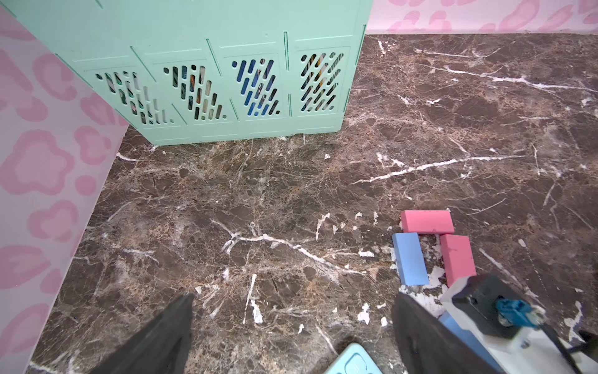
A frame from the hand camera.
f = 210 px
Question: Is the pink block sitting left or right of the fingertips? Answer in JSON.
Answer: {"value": "right"}

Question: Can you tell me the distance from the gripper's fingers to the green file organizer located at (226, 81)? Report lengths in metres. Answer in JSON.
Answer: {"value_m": 0.253}

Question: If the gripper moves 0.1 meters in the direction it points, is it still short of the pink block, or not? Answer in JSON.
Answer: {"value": true}

